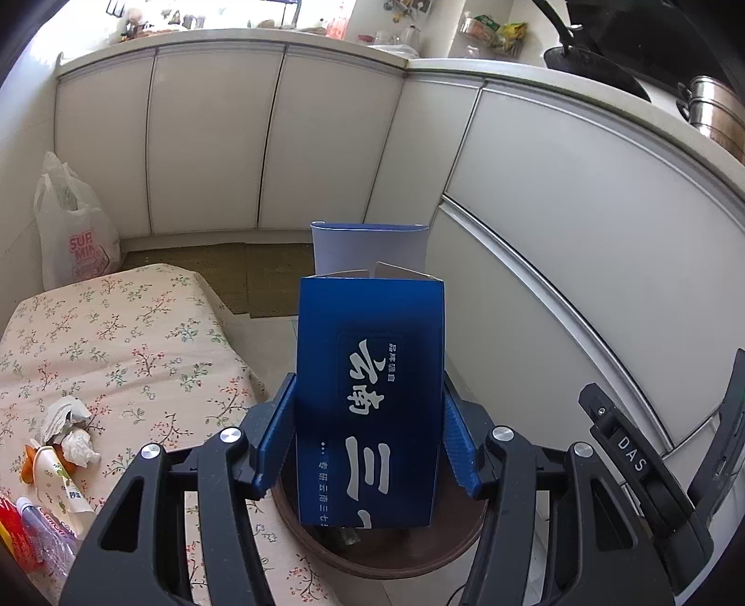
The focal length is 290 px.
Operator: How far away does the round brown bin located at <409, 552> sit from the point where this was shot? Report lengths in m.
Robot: 0.298
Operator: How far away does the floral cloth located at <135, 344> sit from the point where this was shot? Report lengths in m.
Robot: 0.305
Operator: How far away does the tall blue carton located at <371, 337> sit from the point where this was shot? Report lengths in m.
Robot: 0.103
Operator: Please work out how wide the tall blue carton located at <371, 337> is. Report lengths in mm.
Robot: 54
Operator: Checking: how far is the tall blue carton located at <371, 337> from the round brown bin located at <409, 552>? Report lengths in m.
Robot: 0.396
